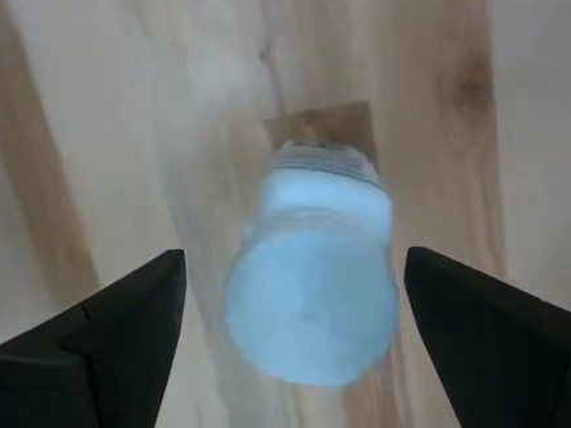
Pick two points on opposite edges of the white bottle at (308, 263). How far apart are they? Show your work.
True size ≈ 3.3 cm
Edges: (235, 263), (388, 263)
Apparent size = 388 - 235 = 153 px
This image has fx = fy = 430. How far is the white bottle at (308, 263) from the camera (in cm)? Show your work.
Distance from the camera = focal length · true size / apparent size = 430 · 3.3 / 153 = 9.3 cm
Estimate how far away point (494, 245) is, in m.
0.17
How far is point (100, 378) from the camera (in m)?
0.06
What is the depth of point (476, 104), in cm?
15.5
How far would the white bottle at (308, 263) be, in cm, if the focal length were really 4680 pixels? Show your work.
Distance from the camera = focal length · true size / apparent size = 4680 · 3.3 / 153 = 100.9 cm
